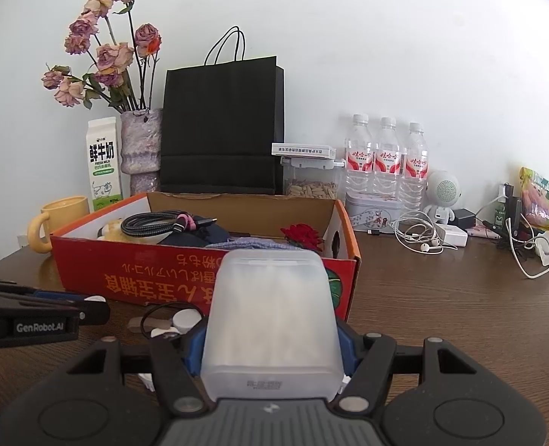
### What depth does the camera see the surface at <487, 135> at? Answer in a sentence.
In this image, the depth of the surface at <487, 135> is roughly 518 mm.

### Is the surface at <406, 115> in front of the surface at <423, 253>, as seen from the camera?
No.

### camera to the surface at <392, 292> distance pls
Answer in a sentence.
Seen from the camera, the surface at <392, 292> lies at a depth of 296 mm.

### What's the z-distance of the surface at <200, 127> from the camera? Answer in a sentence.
The camera is separated from the surface at <200, 127> by 538 mm.

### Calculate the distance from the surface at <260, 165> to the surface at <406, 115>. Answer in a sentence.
The actual distance between the surface at <260, 165> and the surface at <406, 115> is close to 351 mm.

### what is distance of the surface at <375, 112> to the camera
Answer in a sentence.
Measured from the camera, the surface at <375, 112> is 566 mm away.

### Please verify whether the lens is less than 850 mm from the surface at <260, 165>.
Yes.

